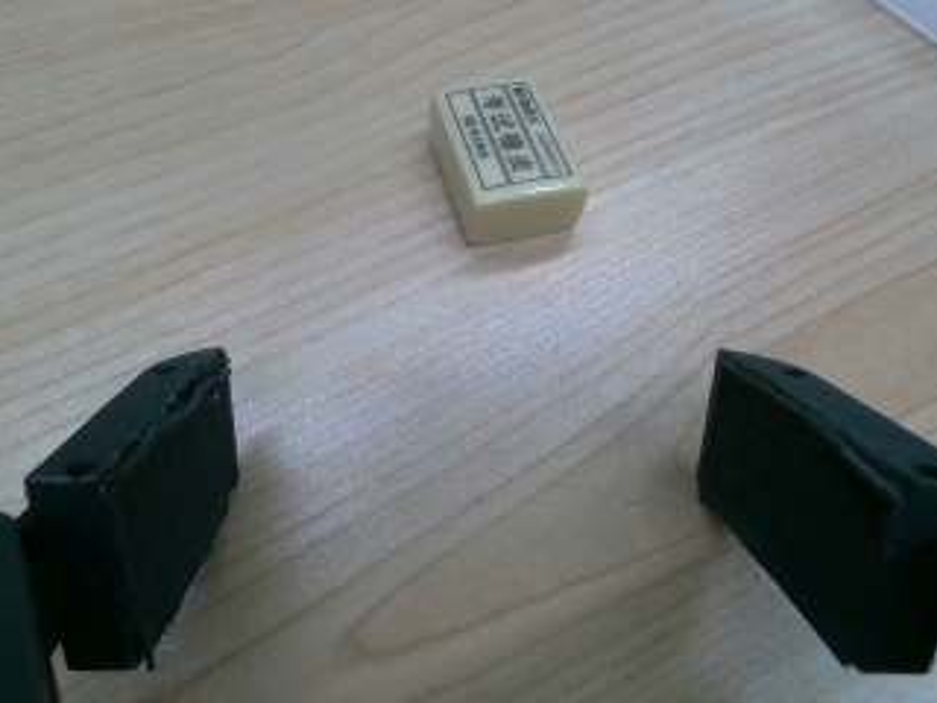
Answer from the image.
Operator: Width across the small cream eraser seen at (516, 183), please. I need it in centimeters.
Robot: That'd be about 2.4 centimeters.
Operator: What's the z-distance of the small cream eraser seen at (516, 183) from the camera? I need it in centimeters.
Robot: Around 11.8 centimeters.
